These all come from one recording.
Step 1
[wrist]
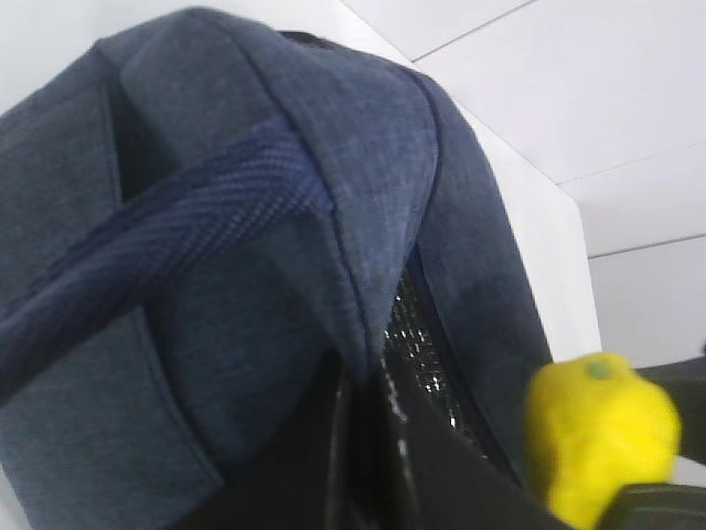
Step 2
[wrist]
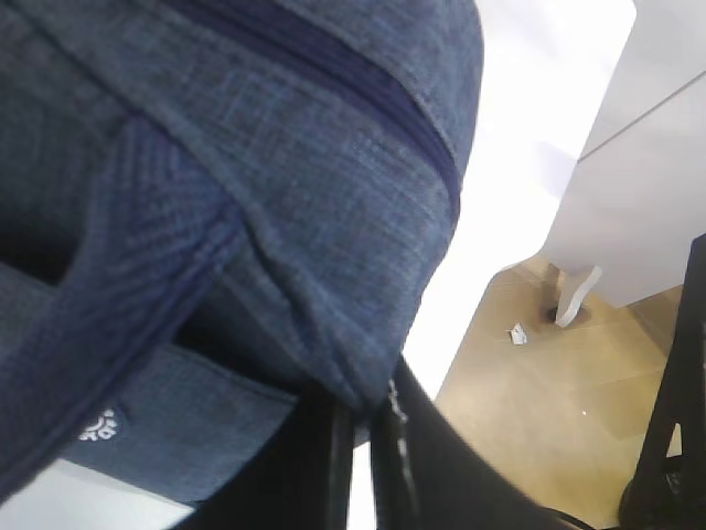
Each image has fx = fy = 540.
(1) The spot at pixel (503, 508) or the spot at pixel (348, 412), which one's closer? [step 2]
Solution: The spot at pixel (503, 508) is nearer.
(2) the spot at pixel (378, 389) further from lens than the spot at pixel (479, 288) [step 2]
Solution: No.
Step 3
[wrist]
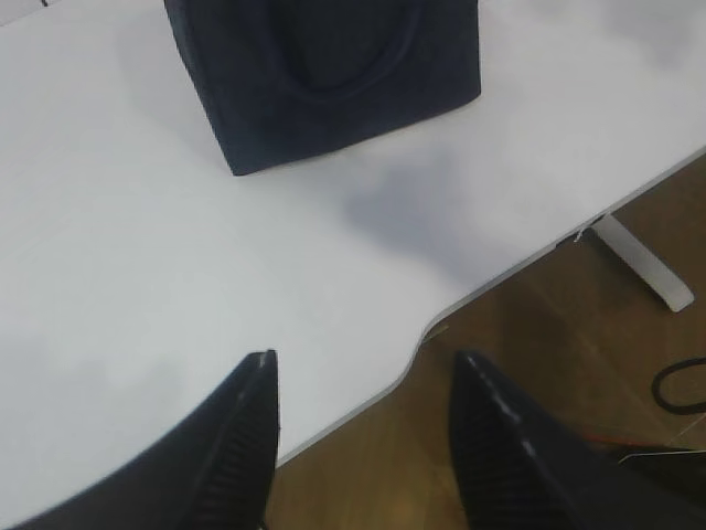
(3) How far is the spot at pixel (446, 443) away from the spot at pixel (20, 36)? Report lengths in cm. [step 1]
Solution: That's roughly 22.0 cm.
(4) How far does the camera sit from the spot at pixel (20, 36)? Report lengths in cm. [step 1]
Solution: 20.8 cm.
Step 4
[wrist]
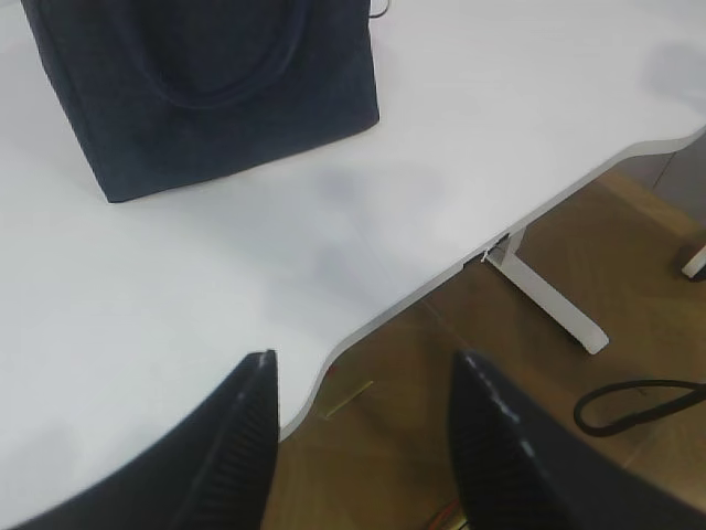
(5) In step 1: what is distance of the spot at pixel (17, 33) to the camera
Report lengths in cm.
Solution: Estimated at 20.7 cm.
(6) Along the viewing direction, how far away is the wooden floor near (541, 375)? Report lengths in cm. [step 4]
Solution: Depth: 107.5 cm.
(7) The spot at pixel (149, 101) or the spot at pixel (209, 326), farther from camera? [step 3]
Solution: My answer is the spot at pixel (149, 101).
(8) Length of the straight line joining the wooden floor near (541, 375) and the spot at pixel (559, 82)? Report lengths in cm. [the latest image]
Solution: About 74.1 cm, straight-line.
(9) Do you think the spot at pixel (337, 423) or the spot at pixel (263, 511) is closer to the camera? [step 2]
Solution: The nearer one is the spot at pixel (263, 511).
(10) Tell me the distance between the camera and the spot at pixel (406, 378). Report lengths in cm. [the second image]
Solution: 10.1 cm.
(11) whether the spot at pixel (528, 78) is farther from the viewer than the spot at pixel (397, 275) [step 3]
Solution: Yes.
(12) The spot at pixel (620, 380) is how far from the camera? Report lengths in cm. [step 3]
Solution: I'd say 103.6 cm.
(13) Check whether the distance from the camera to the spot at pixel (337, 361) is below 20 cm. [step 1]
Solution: Yes.
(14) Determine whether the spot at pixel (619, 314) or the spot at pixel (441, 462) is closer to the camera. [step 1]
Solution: The spot at pixel (441, 462), it seems.
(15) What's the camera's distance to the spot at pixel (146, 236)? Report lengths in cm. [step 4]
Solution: Estimated at 35.4 cm.
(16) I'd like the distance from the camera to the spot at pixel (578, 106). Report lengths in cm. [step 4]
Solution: 45.6 cm.
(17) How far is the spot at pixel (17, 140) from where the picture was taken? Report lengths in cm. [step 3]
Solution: Somewhere near 44.8 cm.
